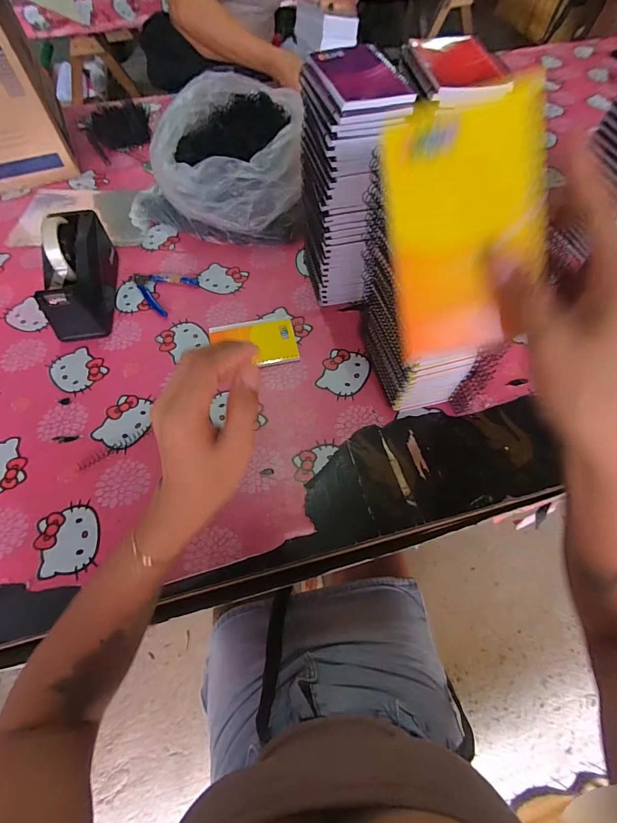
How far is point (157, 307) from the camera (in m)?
0.63
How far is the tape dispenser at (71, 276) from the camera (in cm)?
58.3
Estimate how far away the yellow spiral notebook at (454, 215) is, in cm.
21.4
